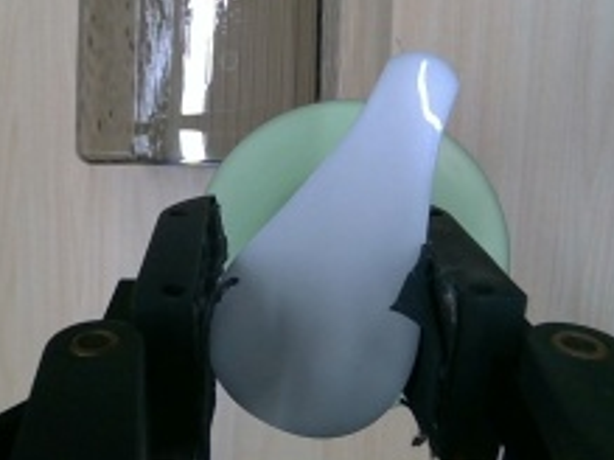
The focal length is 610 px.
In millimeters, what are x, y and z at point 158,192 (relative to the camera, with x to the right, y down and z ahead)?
(-112, -29, 449)

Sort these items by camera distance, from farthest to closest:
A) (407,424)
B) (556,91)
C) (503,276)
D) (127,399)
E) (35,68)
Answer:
(35,68)
(407,424)
(556,91)
(503,276)
(127,399)

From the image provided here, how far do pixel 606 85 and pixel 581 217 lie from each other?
0.267ft

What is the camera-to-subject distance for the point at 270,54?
42.2 centimetres

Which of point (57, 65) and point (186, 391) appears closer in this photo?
point (186, 391)

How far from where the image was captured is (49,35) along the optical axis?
17.93 inches

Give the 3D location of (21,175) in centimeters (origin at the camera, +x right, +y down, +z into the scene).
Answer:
(-23.2, -4.4, 47.1)

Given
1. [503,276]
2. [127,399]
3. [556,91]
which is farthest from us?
[556,91]

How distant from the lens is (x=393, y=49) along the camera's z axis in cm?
40.7

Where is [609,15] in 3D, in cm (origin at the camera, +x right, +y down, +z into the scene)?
(18.1, -13.0, 38.2)

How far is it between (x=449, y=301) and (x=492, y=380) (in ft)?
0.04

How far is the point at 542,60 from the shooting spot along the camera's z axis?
15.39 inches

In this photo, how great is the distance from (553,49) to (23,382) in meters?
0.47

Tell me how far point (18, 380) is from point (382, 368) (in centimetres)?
48.0

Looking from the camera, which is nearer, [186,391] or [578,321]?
[186,391]

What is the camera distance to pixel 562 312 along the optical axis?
15.88 inches

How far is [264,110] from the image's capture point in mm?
425

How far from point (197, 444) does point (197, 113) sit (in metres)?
0.38

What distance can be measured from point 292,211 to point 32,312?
0.45 metres

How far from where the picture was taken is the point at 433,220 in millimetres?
110

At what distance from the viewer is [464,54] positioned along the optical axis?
399 mm

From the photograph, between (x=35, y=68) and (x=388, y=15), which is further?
(x=35, y=68)

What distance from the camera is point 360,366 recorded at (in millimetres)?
95
